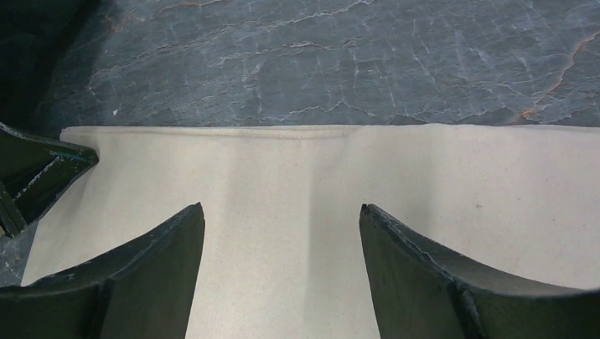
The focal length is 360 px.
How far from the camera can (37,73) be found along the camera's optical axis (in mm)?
330

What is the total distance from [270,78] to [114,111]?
138 millimetres

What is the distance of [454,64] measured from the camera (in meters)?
0.258

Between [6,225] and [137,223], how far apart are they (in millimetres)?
79

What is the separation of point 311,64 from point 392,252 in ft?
0.668

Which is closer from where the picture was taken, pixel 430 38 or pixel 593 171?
pixel 593 171

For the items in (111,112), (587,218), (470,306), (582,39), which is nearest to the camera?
(470,306)

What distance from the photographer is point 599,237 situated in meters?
0.212

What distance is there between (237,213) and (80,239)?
0.128 metres

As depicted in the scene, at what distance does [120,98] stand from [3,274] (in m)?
0.168

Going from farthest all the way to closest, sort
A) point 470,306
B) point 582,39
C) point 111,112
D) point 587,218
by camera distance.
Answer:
1. point 111,112
2. point 582,39
3. point 587,218
4. point 470,306

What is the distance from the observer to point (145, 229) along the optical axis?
0.263 metres

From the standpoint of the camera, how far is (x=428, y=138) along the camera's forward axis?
239 millimetres

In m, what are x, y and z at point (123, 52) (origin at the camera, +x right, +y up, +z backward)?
(-0.159, 0.105, -0.317)

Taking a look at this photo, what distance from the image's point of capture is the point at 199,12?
0.314 m

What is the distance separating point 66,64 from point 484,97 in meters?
0.354

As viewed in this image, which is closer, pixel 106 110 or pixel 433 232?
pixel 433 232

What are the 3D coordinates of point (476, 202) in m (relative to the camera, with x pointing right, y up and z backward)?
(0.109, -0.020, -0.228)

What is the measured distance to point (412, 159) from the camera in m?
0.240

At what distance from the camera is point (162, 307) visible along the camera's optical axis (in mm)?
97

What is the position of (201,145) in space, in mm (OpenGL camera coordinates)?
(-76, 19, -275)

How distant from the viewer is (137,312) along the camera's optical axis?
0.080 metres

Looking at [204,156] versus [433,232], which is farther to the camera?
[204,156]
